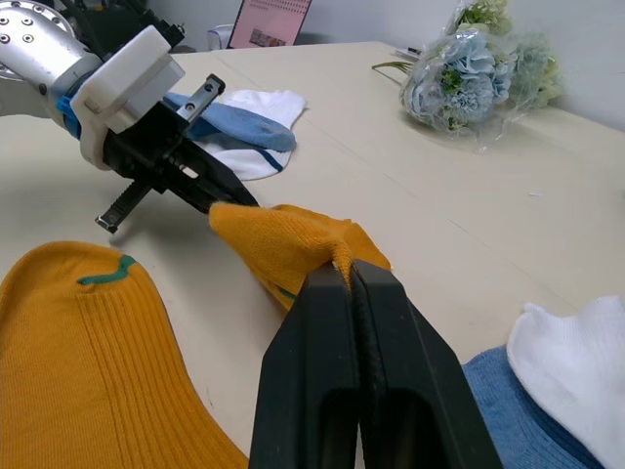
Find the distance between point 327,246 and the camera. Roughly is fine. 10 centimetres
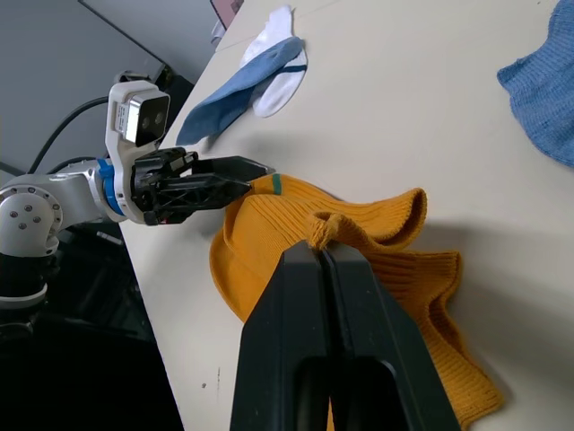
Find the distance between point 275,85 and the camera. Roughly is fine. 37 centimetres
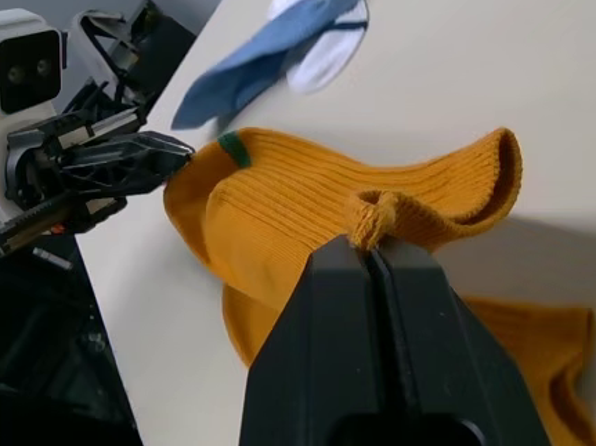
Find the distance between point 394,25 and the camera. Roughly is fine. 34 centimetres
